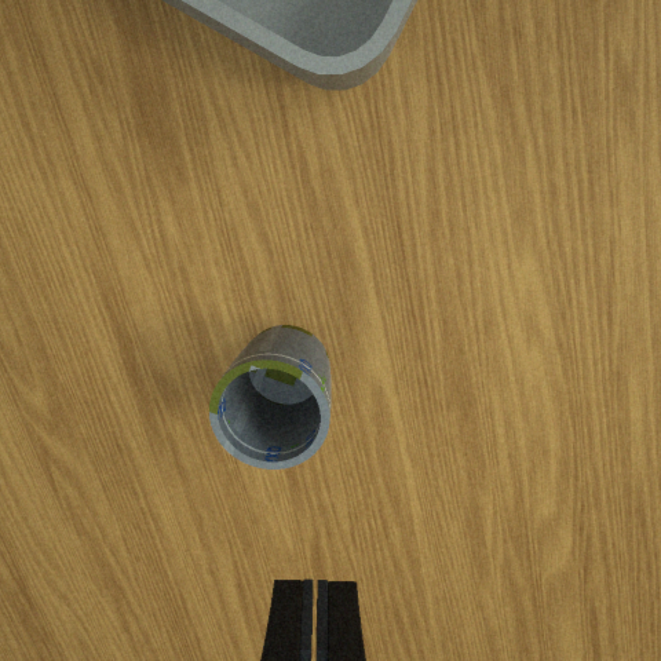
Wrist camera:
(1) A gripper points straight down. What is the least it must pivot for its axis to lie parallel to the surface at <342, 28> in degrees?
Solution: 90 deg
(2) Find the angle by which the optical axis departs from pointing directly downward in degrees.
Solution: 18 deg
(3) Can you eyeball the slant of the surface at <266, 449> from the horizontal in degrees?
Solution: 89 deg
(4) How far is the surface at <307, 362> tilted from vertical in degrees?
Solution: 1 deg
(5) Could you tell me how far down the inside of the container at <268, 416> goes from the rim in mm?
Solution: 54 millimeters
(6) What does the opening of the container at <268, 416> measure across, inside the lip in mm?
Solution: 46 millimeters
